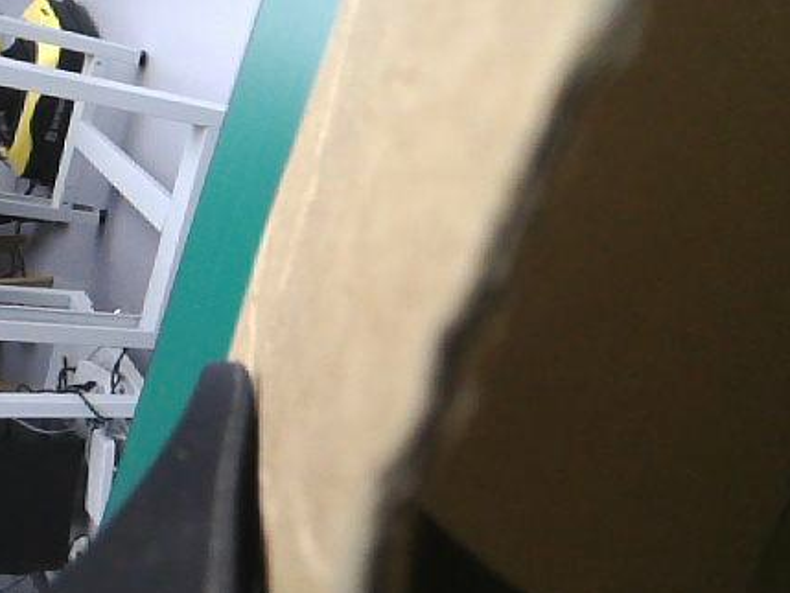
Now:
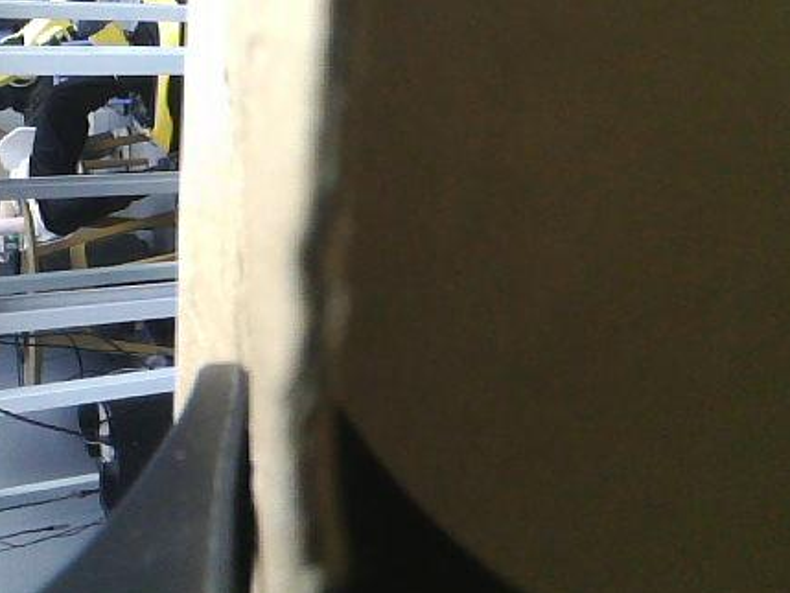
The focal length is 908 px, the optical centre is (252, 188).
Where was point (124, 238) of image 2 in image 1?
out of view
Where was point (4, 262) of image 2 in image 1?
out of view
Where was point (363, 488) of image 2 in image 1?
on the gripper
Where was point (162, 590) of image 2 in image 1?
on the gripper
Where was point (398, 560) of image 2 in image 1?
on the gripper
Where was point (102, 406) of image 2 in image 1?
out of view
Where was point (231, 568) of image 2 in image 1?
on the gripper
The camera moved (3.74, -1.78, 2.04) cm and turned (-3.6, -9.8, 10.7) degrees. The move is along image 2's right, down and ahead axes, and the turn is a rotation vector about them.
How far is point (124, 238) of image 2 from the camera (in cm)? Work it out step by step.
Same point in image 1: out of view, so can't triangulate
Depth by eye ≈ 376.0 cm
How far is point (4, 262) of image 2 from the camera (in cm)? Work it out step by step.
Same point in image 1: out of view, so can't triangulate
Depth by eye ≈ 379.9 cm
